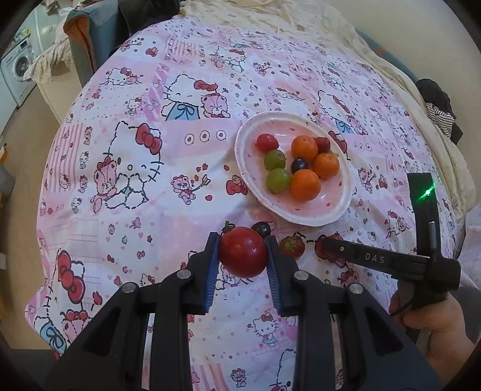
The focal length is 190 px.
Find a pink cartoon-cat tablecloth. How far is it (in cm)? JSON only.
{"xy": [126, 186], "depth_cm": 19.8}
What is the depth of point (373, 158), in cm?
31.8
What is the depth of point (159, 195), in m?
0.200
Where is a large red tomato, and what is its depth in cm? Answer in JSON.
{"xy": [243, 252], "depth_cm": 10.2}
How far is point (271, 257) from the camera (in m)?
0.094
